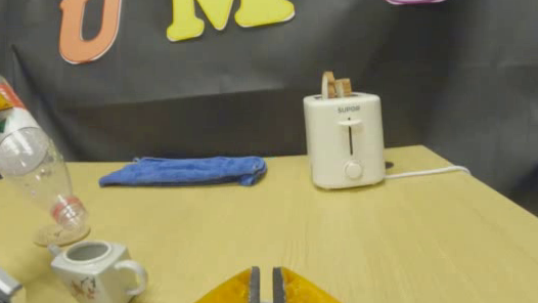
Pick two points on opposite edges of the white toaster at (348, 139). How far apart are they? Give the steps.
Real size ≈ 12.3 cm
Opposite edges: (307, 143), (382, 136)
Size in pixels = sqrt((382 - 307)^2 + (143 - 136)^2) = 75 px
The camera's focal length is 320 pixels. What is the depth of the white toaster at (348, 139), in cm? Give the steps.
Depth = focal length * real size / size in pixels = 320 * 12.3 / 75 = 52.5 cm
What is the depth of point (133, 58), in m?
0.850
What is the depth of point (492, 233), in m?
0.280
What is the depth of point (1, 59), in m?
0.917
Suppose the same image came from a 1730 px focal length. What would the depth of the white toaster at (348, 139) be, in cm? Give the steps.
Depth = focal length * real size / size in pixels = 1730 * 12.3 / 75 = 283.7 cm
